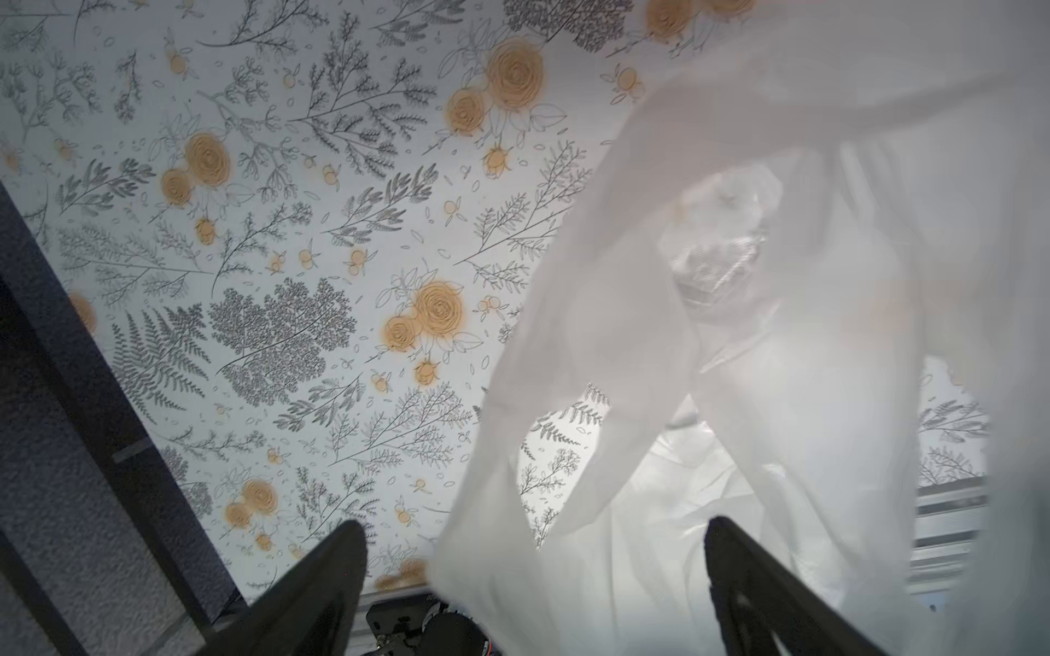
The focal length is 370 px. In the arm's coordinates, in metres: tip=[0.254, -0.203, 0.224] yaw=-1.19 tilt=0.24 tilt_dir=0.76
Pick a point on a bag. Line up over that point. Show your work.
Bag: at (858, 124)
Where the gripper would land: (553, 326)
Offset right in the picture: about 0.197 m
Offset up in the picture: about 0.132 m
Picture right, in the arm's axes = (cos(yaw), sin(yaw)) = (cos(-1.19), sin(-1.19)) = (0.372, -0.928)
Picture up, in the arm's axes = (-sin(yaw), cos(yaw)) = (0.928, 0.372)
Move = offset right * picture right + offset up * picture up = 0.197 * (0.372, -0.928) + 0.132 * (0.928, 0.372) = (0.196, -0.134) m
New position = tip + move = (0.254, -0.203) + (0.196, -0.134) = (0.450, -0.337) m
Distance to move = sqrt(0.196^2 + (-0.134)^2) = 0.237 m
Lined up before the move (within 0.02 m)? 0.237 >= 0.02, so no
